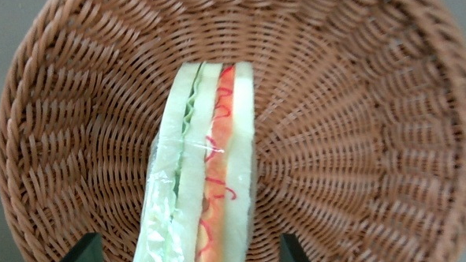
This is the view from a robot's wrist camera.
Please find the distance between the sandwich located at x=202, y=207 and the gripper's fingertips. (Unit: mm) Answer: Distance from the claw tips to the sandwich located at x=202, y=207 is estimated at 31 mm.
